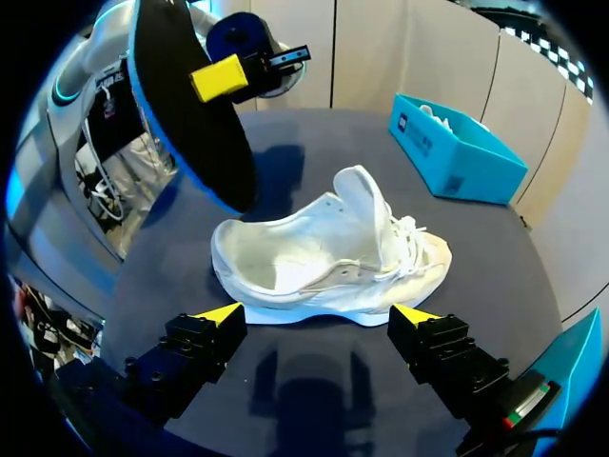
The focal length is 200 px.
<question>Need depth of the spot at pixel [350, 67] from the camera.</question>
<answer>111.6 cm</answer>
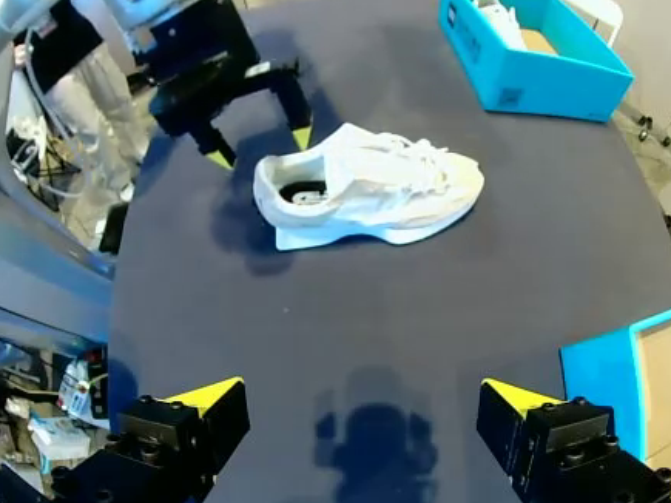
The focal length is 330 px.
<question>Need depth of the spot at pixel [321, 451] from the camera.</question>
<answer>32.2 cm</answer>
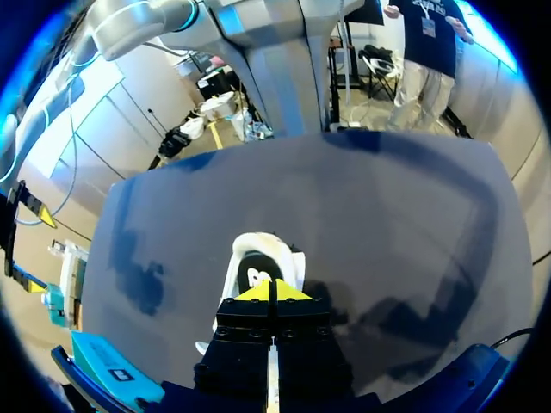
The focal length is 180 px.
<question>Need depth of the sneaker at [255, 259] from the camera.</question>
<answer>20.9 cm</answer>
